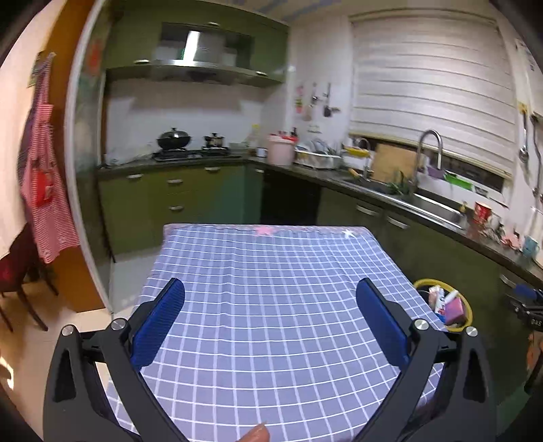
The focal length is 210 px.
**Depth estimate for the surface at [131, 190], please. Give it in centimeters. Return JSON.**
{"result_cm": 133}

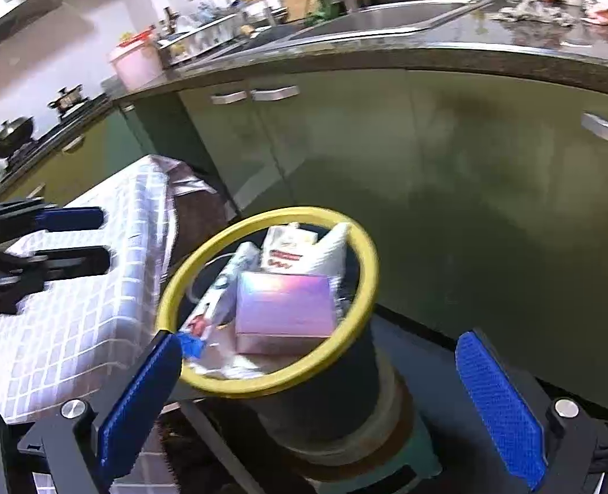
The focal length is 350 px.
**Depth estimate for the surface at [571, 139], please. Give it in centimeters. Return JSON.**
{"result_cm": 31}

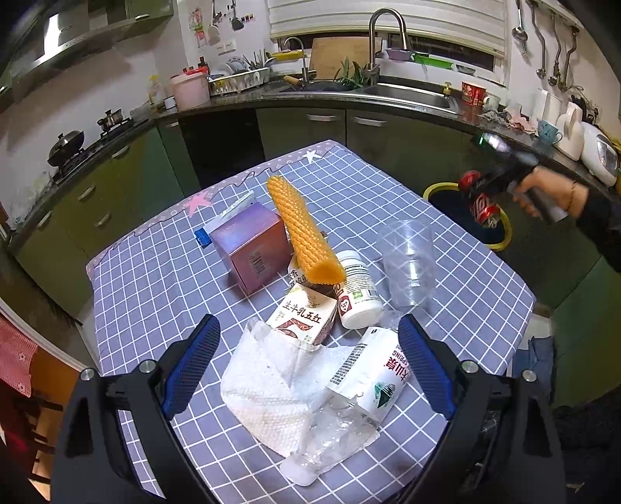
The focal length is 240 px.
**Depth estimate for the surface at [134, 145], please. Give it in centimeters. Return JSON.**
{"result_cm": 111}

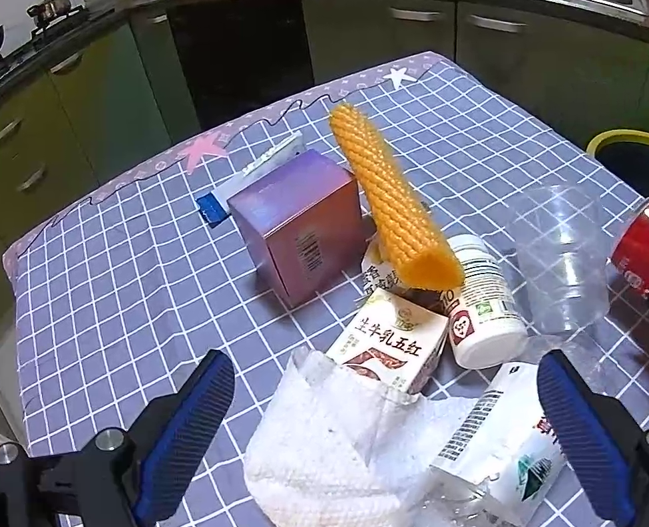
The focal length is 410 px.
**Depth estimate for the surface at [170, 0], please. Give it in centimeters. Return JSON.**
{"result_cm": 109}

